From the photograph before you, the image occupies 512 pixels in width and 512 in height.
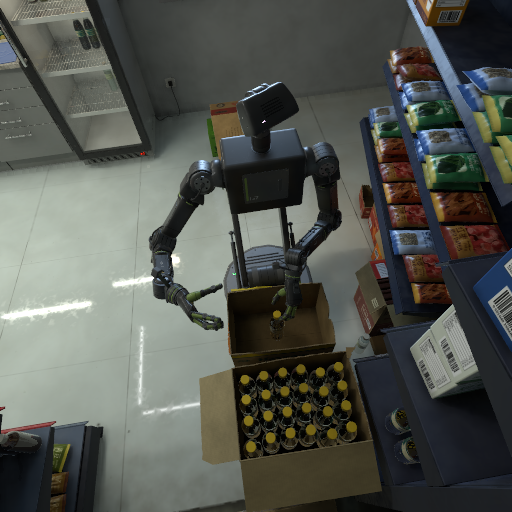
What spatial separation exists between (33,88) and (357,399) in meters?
2.836

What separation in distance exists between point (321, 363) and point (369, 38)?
9.863ft

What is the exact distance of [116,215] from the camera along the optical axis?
2.647 metres

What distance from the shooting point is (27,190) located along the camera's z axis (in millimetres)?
2858

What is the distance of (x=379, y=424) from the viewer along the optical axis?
3.629 feet

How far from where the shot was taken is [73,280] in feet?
7.657

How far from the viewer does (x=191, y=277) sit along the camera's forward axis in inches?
90.43

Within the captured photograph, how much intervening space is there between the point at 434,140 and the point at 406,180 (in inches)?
19.72

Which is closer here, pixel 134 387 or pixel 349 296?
pixel 134 387

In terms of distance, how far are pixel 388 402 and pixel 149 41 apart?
3.087 metres

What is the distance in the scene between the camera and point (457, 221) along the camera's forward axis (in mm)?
1276

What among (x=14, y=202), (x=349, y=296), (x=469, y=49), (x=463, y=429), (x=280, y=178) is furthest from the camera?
(x=14, y=202)

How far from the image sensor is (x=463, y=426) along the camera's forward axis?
76.6 cm

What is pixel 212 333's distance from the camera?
6.784 feet

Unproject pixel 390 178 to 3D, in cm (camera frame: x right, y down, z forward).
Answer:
(75.4, -43.5, 190.7)

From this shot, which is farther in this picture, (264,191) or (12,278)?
(12,278)

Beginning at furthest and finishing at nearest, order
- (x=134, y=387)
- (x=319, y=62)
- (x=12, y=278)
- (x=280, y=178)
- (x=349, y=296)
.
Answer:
1. (x=319, y=62)
2. (x=12, y=278)
3. (x=349, y=296)
4. (x=134, y=387)
5. (x=280, y=178)

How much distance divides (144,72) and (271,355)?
110.33 inches

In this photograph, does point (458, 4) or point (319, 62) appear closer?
point (458, 4)

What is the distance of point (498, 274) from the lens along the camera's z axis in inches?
19.16

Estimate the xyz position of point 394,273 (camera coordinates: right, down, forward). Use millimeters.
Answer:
(656, 83, 1610)

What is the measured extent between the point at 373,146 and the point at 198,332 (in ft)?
5.173

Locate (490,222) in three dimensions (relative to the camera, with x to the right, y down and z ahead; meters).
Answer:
(0.887, -0.127, 1.286)
